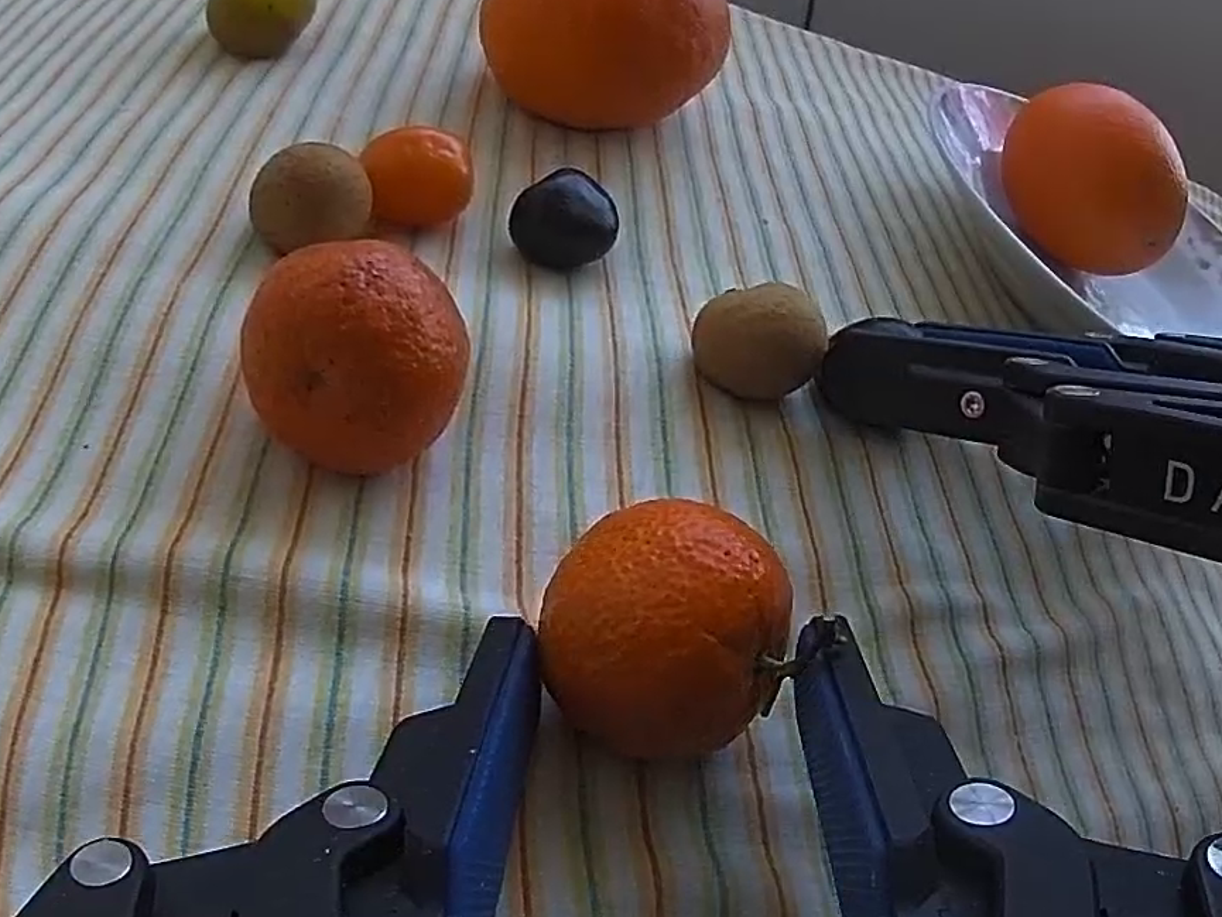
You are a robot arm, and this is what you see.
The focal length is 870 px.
[request] Check whether the width of the small dark plum at [562, 221] is under 1cm. (yes/no)
[reply] No
[request] Estimate the camera's range to the small dark plum at [562, 221]. (in cm) Roughly is fine.
[reply] About 19cm.
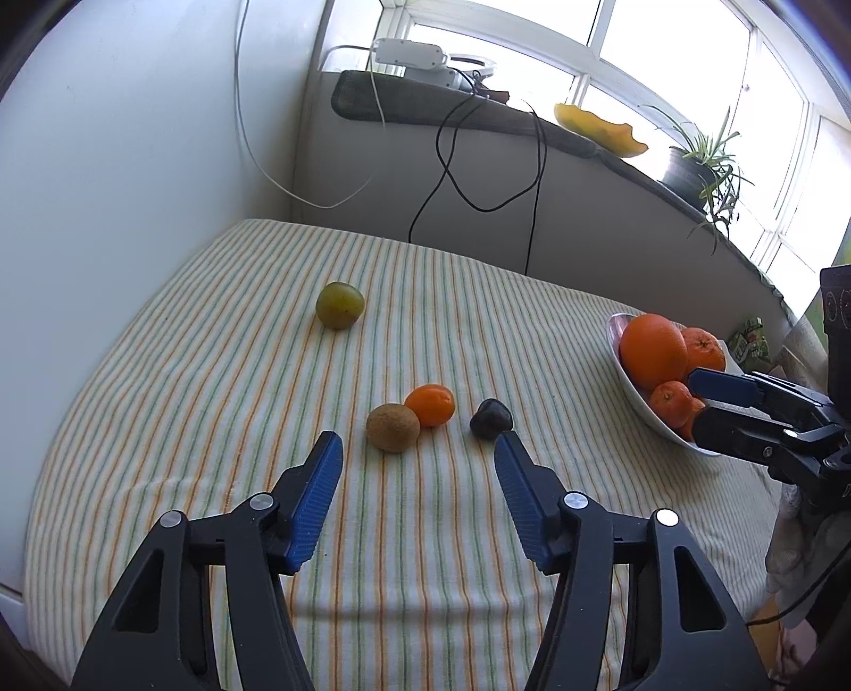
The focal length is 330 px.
[request] Check whether the width of the green round fruit at [341, 301] is under 6.6cm. (yes/no)
[reply] Yes
[request] Estimate the camera's range to the plate at [616, 325]. (in cm) Roughly is fine.
[reply] About 27cm.
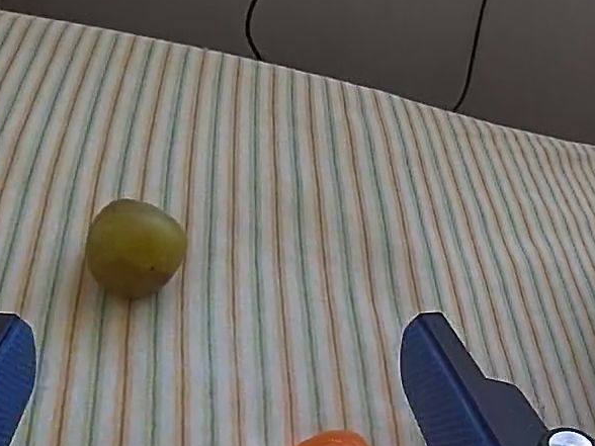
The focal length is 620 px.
[request] Check whether the width of the green fruit at [132, 246] is under 5.5cm. (yes/no)
[reply] Yes
[request] Estimate the camera's range to the green fruit at [132, 246]. (in cm) Roughly is fine.
[reply] About 20cm.
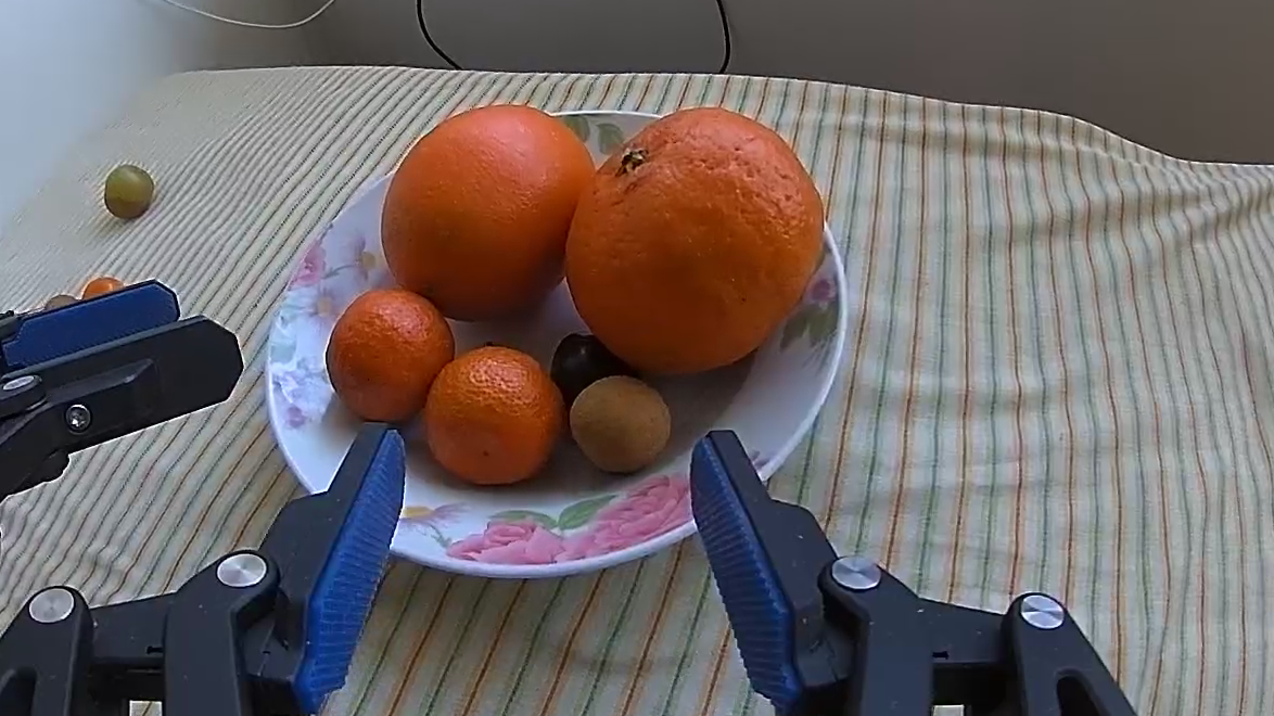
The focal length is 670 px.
[request] Check whether the width of the large orange at [697, 237] is under 3.3cm. (yes/no)
[reply] No
[request] Estimate the camera's range to the large orange at [697, 237]. (in cm) Roughly is fine.
[reply] About 15cm.
